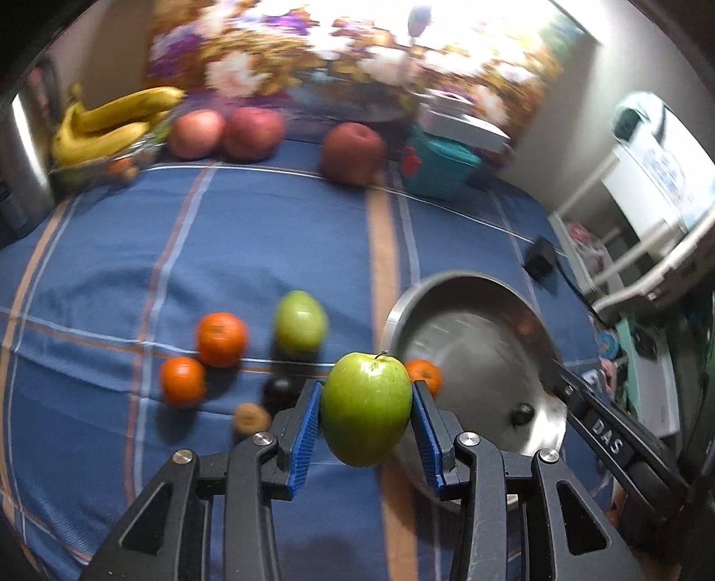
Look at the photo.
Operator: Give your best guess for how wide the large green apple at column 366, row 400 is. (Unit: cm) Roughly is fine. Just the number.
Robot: 3
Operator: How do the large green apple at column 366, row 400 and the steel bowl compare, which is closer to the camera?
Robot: large green apple
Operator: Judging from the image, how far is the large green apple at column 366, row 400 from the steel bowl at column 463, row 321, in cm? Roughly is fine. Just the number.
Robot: 21
